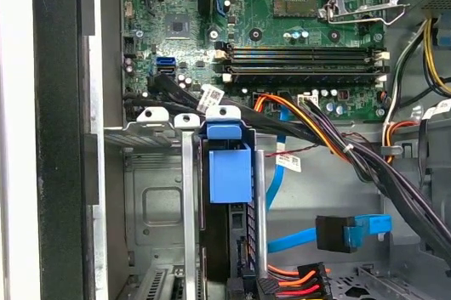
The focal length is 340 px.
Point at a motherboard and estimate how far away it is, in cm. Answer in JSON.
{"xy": [236, 24], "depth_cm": 31.2}
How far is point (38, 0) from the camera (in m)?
0.144
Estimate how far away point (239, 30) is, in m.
0.312
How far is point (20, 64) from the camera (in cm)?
31.2
